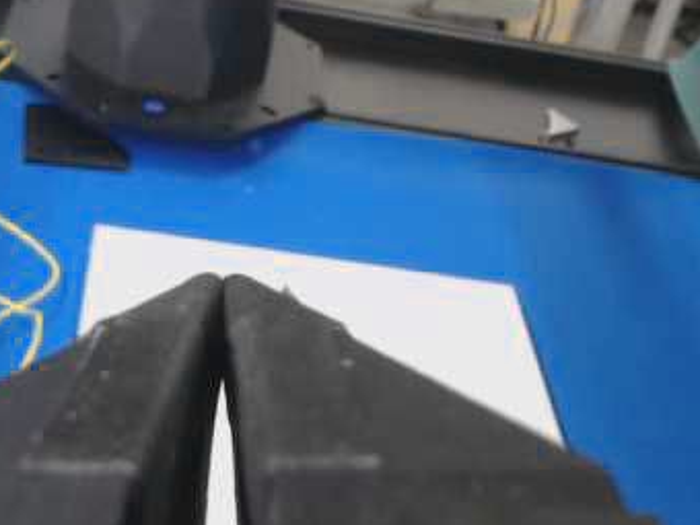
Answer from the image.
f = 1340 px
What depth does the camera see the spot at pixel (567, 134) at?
805 mm
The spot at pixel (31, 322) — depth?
519 mm
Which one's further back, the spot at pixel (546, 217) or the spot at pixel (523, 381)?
the spot at pixel (546, 217)
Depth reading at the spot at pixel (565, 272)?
660 mm
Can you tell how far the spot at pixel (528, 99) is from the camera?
833 mm
